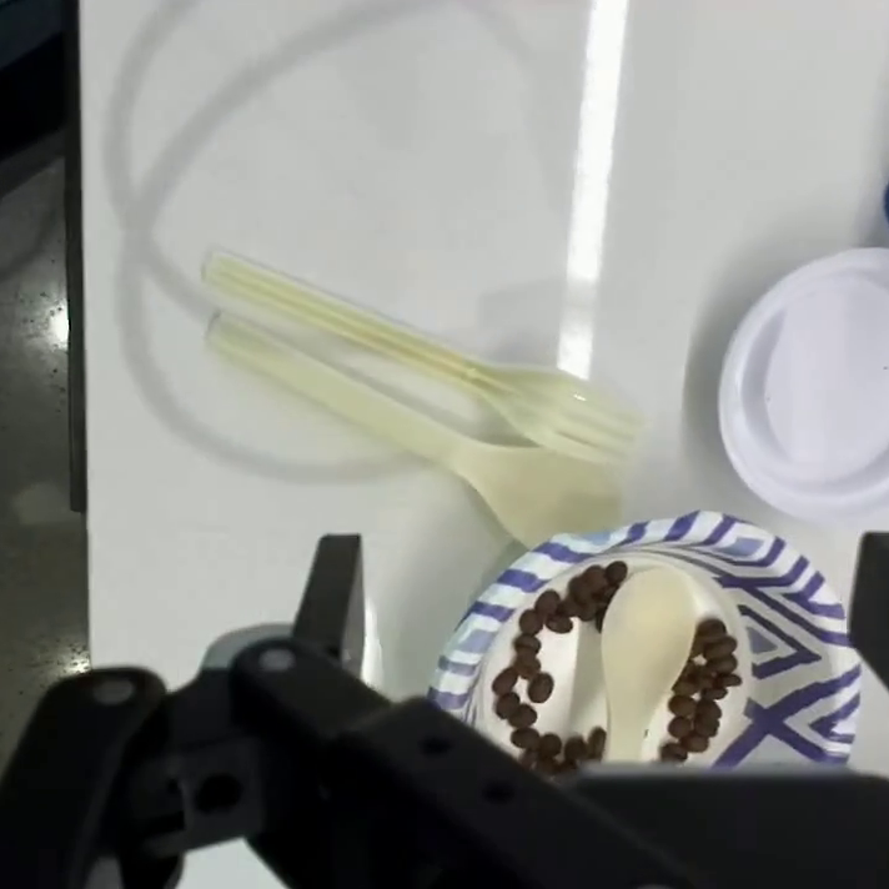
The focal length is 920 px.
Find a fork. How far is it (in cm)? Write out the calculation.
Pixel: (562, 412)
Opposite edges: (204, 279), (634, 440)
Apparent span = sqrt((634 - 204)^2 + (440 - 279)^2) = 459 px
Real span: about 15.0 cm
Depth = focal length * real span / apparent span = 920 * 15.0 / 459 = 30.1 cm
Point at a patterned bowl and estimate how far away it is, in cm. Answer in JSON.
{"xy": [789, 718], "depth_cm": 32.2}
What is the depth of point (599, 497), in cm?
31.3
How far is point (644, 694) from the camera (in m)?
0.33
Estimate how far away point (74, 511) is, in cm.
116.7
